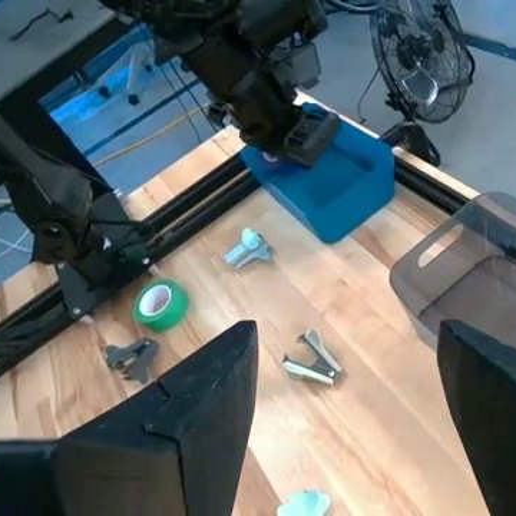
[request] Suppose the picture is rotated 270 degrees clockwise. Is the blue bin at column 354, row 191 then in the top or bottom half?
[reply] top
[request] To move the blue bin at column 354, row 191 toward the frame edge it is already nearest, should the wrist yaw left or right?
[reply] left
